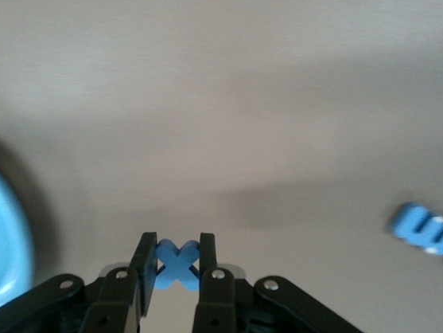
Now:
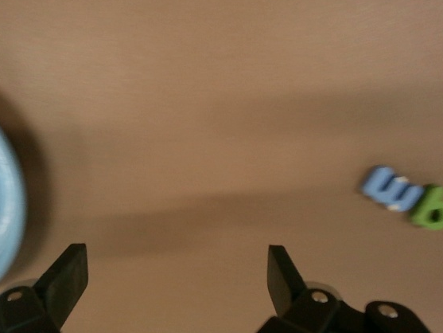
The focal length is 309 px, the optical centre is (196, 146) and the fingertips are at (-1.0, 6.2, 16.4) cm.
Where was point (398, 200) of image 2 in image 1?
[436, 242]
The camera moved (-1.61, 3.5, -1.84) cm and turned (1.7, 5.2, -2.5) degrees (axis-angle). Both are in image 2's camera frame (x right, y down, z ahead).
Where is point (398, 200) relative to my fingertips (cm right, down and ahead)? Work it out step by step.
In image 1: (436, 242)
Lens distortion: small
Corrected for the turn = (436, 242) rotated by (-1.7, -5.2, 2.5) degrees = (392, 255)
Disparity in y = 255 - 200 = 55 px
Pixels from centre = 255 - 146 = 109 px
Depth = (focal length * move down - pixels from centre * move ahead) / disparity = (309 * 3.5 - 109 * (-1.84)) / 55 = (1081.5 - (-200.56)) / 55 = 1282.06 / 55 = 23.3 cm
Right of the camera ≈ 15.4 cm
Down from the camera ≈ 4.1 cm
Offset = (right, down, depth) - fingertips = (15.4, 4.1, 23.3) - (-1.0, 6.2, 16.4) = (16.4, -2.1, 6.9) cm
Between the fingers? no
